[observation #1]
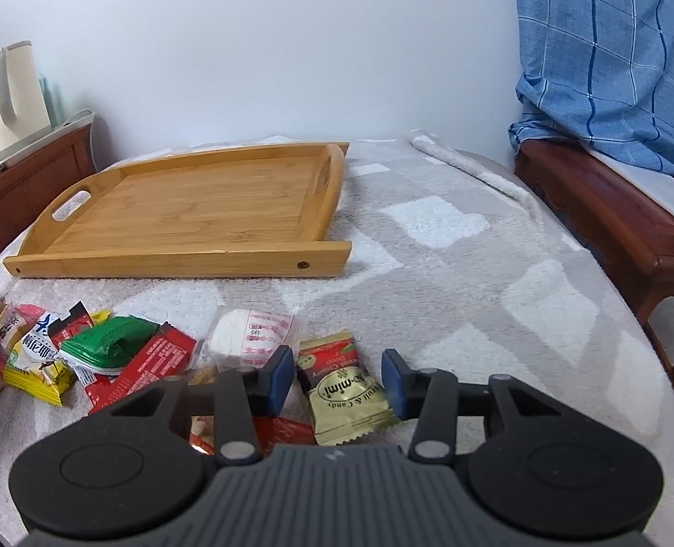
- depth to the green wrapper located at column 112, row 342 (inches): 6
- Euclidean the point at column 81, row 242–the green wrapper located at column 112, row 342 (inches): 8
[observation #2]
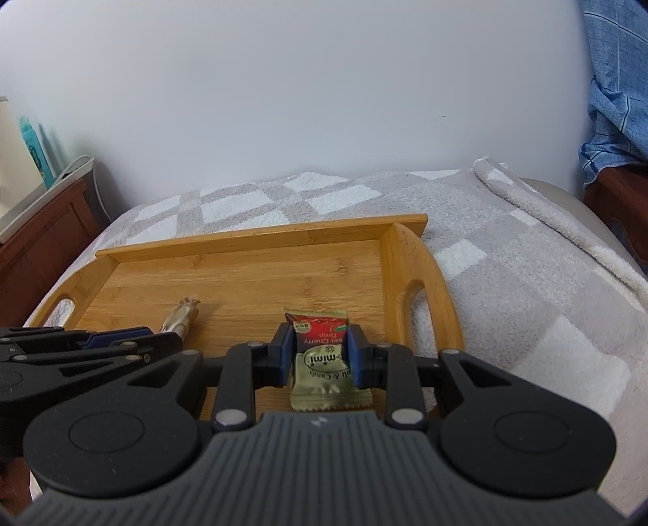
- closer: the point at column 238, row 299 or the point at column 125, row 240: point at column 238, row 299
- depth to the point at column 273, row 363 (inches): 4
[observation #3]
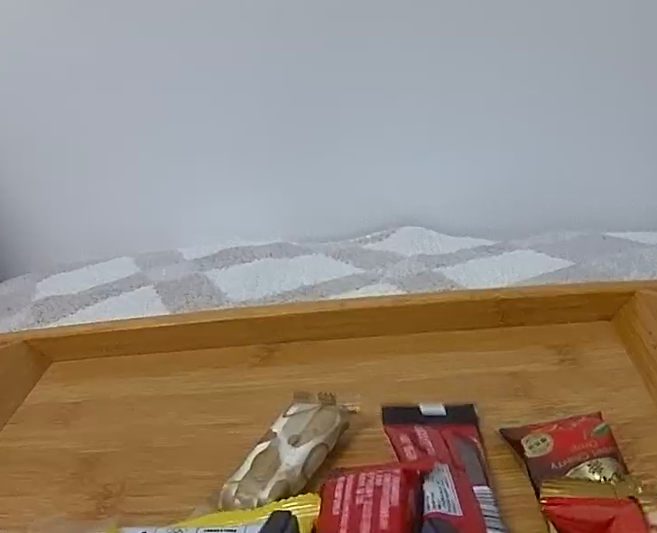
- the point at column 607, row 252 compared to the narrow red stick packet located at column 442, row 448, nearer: narrow red stick packet located at column 442, row 448
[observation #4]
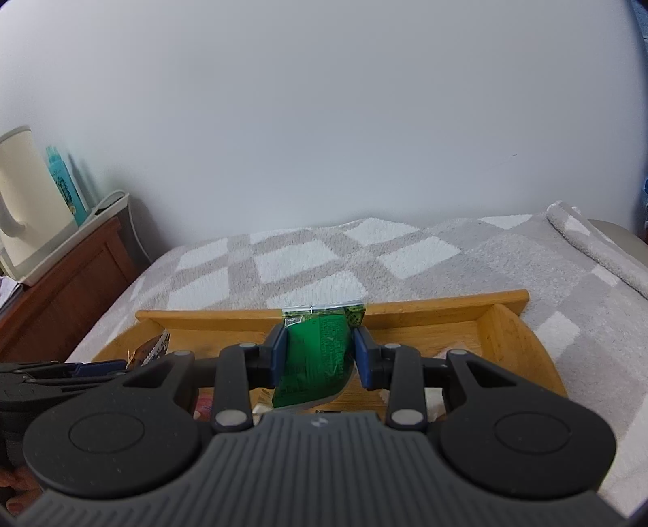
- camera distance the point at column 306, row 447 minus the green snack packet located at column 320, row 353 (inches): -3
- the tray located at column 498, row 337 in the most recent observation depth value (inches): 7
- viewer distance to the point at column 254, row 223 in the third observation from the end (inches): 14
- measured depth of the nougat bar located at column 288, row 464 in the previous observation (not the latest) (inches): 9
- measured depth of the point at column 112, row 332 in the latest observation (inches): 13
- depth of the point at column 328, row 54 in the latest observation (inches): 13
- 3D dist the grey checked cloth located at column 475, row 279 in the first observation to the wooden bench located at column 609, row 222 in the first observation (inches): 9
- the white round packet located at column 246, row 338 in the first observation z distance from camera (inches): 6
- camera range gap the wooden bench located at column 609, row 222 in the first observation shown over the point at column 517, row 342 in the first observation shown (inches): 4
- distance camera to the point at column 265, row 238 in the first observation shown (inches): 10
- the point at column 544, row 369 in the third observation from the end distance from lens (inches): 6
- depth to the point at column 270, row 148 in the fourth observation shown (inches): 17
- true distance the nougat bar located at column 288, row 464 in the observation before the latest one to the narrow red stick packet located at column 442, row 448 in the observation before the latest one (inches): 2
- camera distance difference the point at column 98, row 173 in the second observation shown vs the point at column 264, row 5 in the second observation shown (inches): 9
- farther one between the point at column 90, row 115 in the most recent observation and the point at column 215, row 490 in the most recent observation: point at column 90, row 115 in the most recent observation
